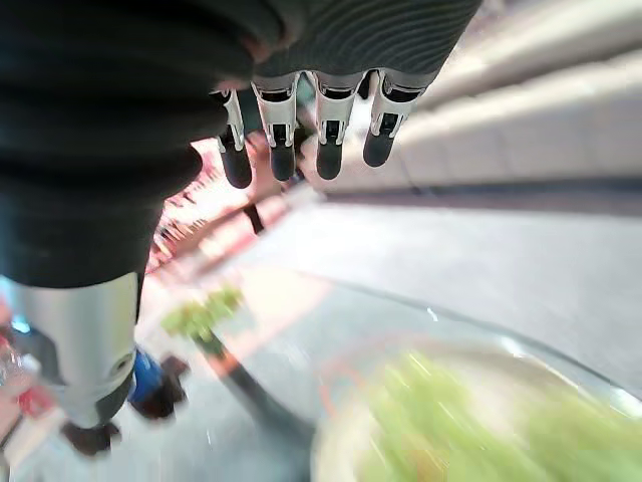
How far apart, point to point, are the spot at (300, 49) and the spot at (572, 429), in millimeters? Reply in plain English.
The 3D distance between the spot at (300, 49) and the spot at (572, 429) comes to 253 mm.

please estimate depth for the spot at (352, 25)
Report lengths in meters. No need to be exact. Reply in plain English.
Measured from the camera, the spot at (352, 25) is 0.08 m away.

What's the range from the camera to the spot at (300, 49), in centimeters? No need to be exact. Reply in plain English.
From where the picture was taken, the spot at (300, 49) is about 8 cm away.

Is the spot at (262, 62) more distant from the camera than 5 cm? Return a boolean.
True

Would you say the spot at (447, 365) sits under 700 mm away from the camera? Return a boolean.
True

